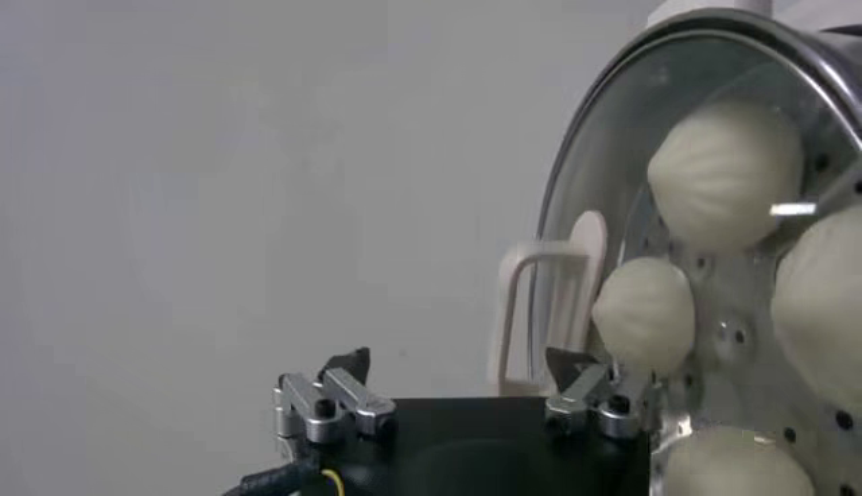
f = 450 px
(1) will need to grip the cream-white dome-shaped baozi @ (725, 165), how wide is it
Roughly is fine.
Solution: Around 6 cm across.
